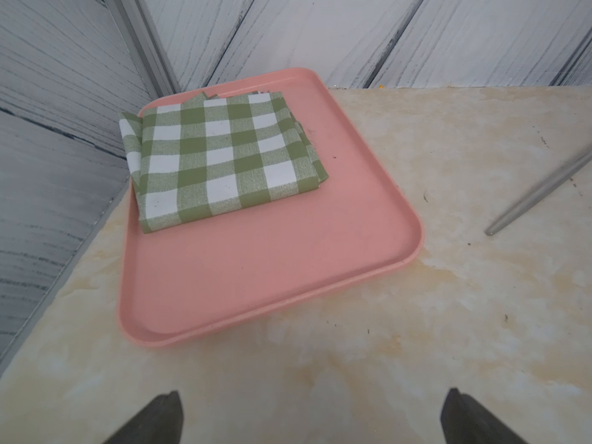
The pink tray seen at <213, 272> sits 131 millimetres from the gripper's fingertips.
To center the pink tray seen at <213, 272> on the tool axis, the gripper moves 63 millimetres left and 26 millimetres down.
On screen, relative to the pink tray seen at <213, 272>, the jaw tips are lower.
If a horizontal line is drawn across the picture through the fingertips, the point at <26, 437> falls below it.
